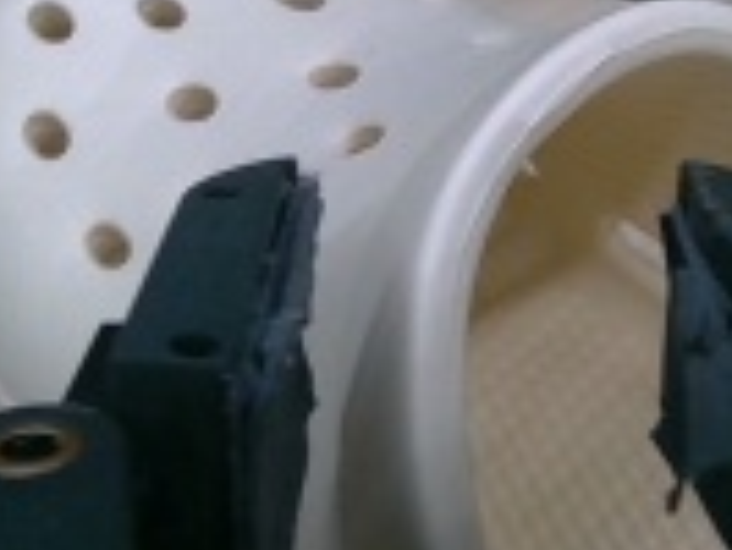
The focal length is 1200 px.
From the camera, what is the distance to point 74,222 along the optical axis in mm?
152

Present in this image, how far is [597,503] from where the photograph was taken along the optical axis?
7.33 inches

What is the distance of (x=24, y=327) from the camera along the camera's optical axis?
0.491 ft

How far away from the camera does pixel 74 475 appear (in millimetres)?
69

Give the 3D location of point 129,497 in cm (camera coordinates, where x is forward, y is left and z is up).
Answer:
(6.8, 1.3, -1.2)

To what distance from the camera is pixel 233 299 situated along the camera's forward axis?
8.2 centimetres

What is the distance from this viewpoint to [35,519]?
0.213 feet

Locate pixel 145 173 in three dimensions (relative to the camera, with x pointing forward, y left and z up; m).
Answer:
(0.156, 0.029, 0.013)

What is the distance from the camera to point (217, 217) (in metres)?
0.095

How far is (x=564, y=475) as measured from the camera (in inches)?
7.42

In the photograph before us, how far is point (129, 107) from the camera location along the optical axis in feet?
0.532
